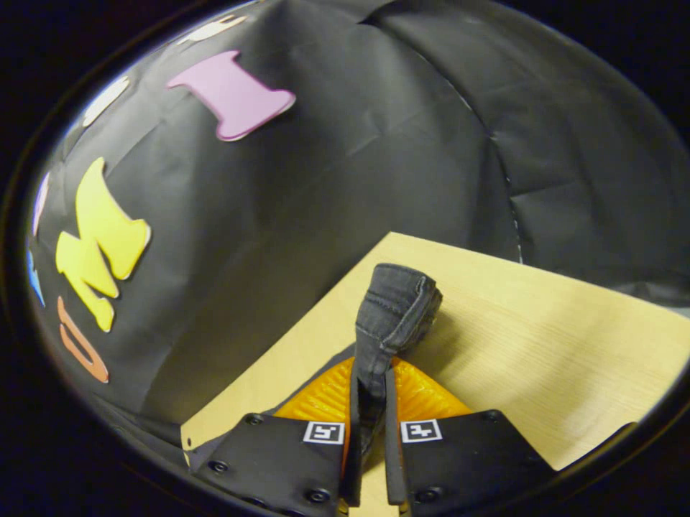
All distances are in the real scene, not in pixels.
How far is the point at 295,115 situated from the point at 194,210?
0.273m

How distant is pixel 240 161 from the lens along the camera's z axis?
1.118 feet

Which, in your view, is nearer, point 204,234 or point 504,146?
point 204,234

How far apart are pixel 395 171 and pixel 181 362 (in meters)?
0.660

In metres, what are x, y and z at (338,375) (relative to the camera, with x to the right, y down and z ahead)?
(-0.005, 0.072, 0.113)

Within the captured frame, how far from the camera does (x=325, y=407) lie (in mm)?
82

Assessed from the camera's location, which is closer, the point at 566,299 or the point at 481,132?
the point at 566,299

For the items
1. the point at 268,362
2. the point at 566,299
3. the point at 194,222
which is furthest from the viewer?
the point at 268,362

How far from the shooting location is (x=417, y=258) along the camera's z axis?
360 mm

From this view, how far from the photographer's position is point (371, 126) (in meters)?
0.435

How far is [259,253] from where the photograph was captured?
0.386 m

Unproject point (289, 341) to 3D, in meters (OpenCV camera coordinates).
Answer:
(-0.115, 0.187, 0.431)

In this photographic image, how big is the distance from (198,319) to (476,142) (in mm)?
778

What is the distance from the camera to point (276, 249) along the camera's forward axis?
39.9 centimetres

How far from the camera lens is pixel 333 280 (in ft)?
1.539

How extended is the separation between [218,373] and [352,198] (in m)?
0.515

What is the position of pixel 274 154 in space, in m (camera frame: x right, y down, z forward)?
(-0.131, -0.215, 0.372)

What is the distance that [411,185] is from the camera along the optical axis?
475 mm

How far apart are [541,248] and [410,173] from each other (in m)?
0.525

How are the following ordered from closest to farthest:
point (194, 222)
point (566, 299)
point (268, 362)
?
point (566, 299) < point (194, 222) < point (268, 362)

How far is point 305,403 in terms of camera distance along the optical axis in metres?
0.084

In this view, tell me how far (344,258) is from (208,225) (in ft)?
0.886
